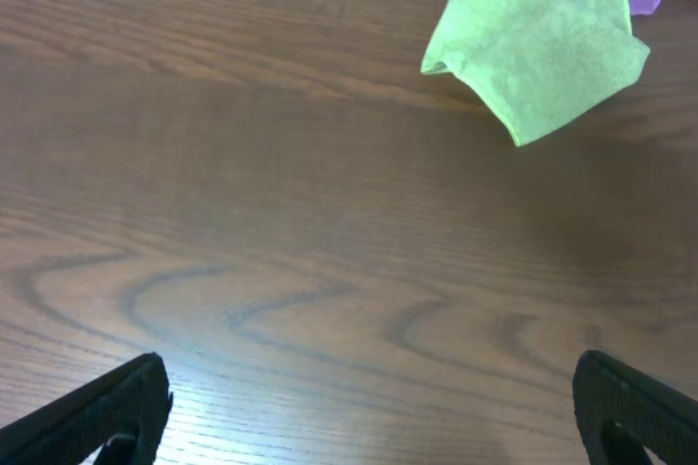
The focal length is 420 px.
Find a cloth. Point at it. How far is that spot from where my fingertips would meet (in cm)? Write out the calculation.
Where the fingertips would meet: pixel (363, 384), depth ≈ 9.5 cm
Cloth: pixel (544, 53), depth ≈ 37.1 cm
Forward = object depth - fingertip depth = 37.1 - 9.5 = 27.6 cm
Right of the fingertips ≈ 16.1 cm
Down from the fingertips ≈ -19.3 cm
Straight-line distance = sqrt(forward^2 + right^2 + down^2) = sqrt(27.6^2 + 16.1^2 + (-19.3)^2) = 37.3 cm
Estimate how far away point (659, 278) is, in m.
0.372
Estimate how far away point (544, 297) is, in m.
0.367
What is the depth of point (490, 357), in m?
0.356
